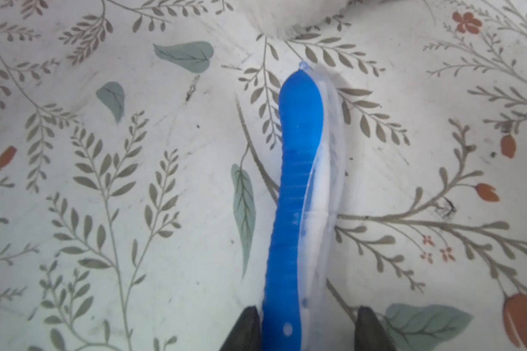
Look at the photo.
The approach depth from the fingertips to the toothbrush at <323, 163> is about 2.7 centimetres.
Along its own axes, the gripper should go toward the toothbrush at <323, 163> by 0.5 centimetres right and 4.2 centimetres up.
